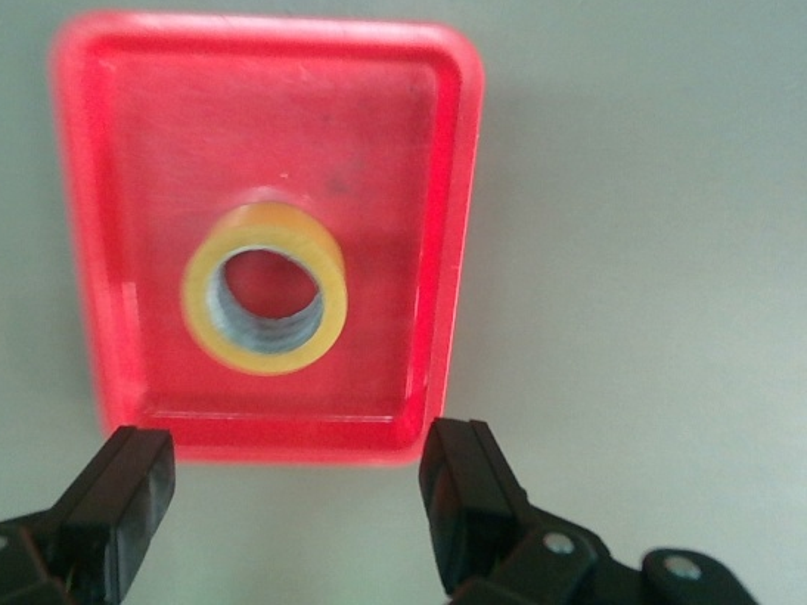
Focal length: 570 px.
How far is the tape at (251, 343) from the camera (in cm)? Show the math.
Actual size ≈ 12.2 cm
Edge pixels: (264, 202), (264, 374)
Apparent size = 374 - 202 = 172 px
Depth = focal length · actual size / apparent size = 570 · 12.2 / 172 = 40.4 cm
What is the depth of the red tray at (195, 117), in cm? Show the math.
Actual size ≈ 26.7 cm
Edge pixels: (75, 232), (462, 247)
Apparent size = √((462 - 75)² + (247 - 232)²) = 387 px
Depth = focal length · actual size / apparent size = 570 · 26.7 / 387 = 39.3 cm
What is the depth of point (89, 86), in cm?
36.5
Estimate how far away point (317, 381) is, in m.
0.467
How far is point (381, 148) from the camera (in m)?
0.396
